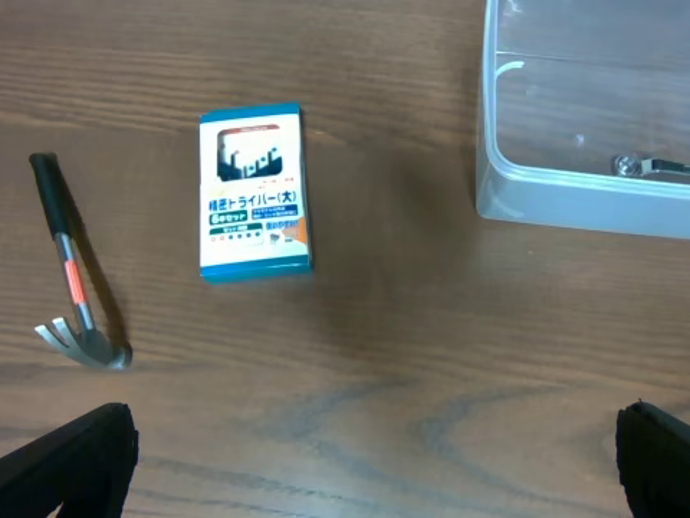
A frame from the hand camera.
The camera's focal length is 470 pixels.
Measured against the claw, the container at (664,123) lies right.
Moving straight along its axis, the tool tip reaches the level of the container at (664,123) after 33.4 centimeters.
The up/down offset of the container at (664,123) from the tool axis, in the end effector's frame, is 0.3 centimeters up.
